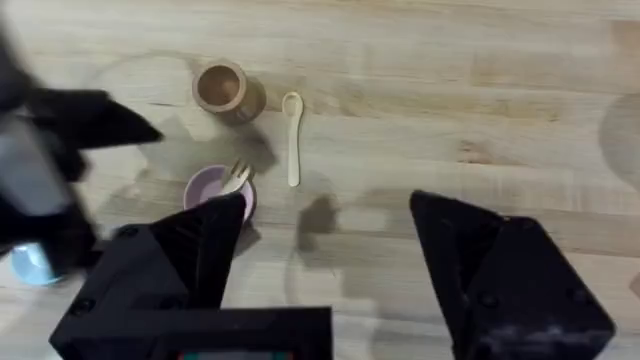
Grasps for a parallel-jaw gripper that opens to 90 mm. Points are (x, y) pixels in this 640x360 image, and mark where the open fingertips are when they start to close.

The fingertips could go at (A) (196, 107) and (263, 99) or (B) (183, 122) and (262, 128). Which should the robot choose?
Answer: A

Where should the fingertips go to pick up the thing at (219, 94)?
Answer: [[202, 120], [254, 73]]

